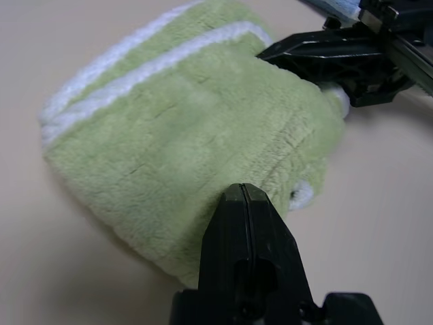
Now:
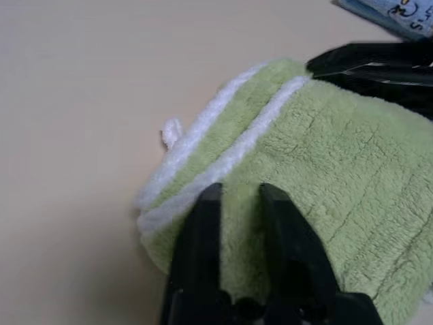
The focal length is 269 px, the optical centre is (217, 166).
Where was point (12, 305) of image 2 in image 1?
out of view
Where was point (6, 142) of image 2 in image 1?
out of view
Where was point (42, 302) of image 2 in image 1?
out of view
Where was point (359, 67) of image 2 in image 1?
moved
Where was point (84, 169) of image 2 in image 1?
out of view
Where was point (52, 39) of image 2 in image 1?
out of view
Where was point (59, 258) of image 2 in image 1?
out of view
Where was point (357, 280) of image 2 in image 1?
hidden
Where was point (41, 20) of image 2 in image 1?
out of view
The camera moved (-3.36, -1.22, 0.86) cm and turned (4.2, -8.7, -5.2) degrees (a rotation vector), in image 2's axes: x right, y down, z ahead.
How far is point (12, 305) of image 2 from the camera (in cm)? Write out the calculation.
Same point in image 1: out of view, so can't triangulate
Depth: about 10.9 cm
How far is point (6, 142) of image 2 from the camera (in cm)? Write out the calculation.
Same point in image 1: out of view, so can't triangulate
Depth: about 16.1 cm
